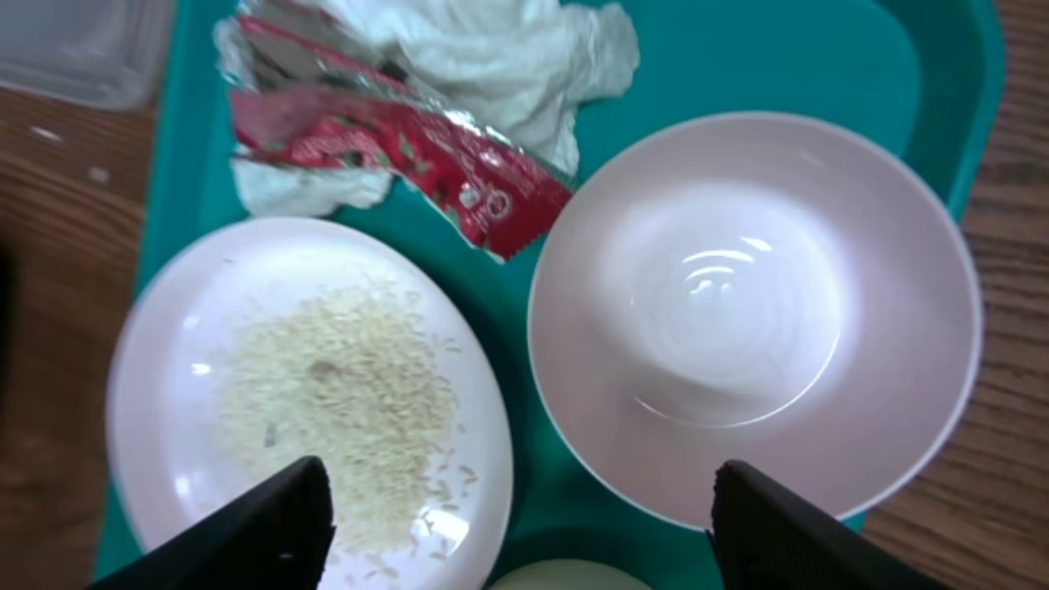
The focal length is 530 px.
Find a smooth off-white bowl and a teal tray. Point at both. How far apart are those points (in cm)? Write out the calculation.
Smooth off-white bowl: at (756, 320), depth ≈ 18.5 cm
Teal tray: at (887, 66), depth ≈ 17.6 cm
Difference in the image plane ≈ 9.5 cm
Depth difference = 18.5 − 17.6 = 0.9 cm
Total distance = √(difference in the image plane² + depth difference²) = √(9.5² + 0.9²) = 9.5 cm
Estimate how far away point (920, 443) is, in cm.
14.1
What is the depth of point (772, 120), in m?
0.142
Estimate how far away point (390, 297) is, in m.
0.211
